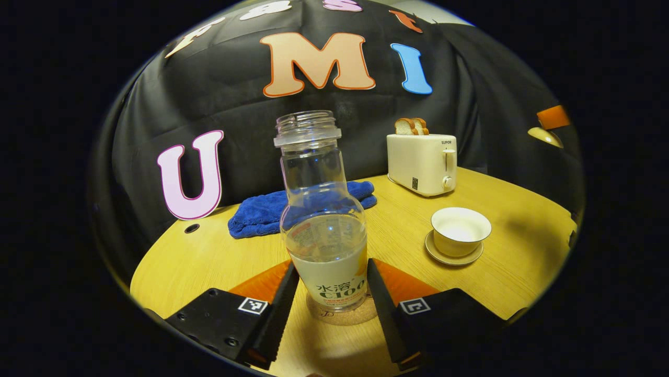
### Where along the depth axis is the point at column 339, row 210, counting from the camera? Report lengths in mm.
That's 91mm.

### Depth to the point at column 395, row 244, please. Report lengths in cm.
Approximately 21.6cm.

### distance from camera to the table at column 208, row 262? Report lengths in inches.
Close to 7.9in.

